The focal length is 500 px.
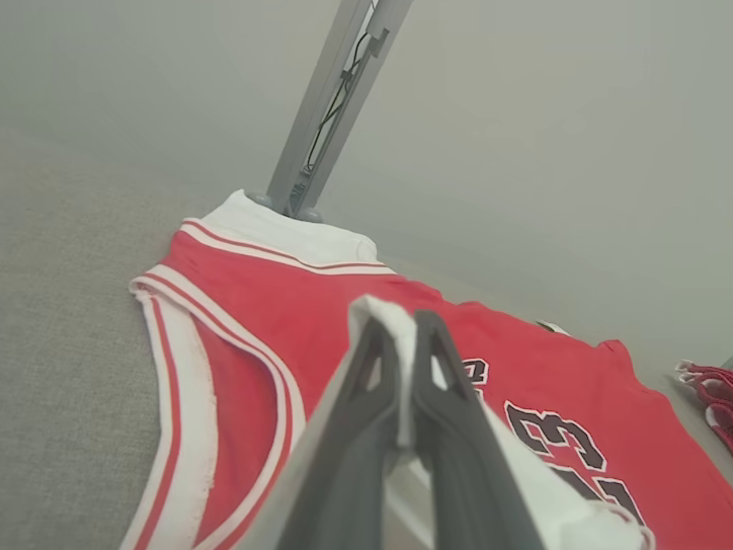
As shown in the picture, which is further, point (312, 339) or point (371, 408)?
point (312, 339)

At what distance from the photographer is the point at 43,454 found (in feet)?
0.573

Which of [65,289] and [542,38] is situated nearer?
[65,289]

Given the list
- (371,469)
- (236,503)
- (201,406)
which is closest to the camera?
(371,469)

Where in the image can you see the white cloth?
[400, 314]

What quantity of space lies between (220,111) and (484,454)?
2.133 ft

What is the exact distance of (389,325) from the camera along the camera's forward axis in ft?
0.310

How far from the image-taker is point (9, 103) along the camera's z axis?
2.011 ft

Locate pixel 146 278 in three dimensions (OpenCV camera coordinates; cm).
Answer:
(-11.0, 0.2, 25.9)

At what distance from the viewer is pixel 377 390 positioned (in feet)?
0.268

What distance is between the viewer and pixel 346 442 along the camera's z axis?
7.1 centimetres

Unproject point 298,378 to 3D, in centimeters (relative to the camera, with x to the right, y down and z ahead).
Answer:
(-3.3, 5.1, 24.9)

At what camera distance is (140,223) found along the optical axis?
1.009 ft

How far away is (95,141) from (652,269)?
2.956 ft

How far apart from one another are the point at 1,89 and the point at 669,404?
78.8cm

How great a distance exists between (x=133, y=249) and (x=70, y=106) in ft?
1.467

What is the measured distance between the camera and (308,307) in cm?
30.0

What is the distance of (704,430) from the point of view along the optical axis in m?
0.425
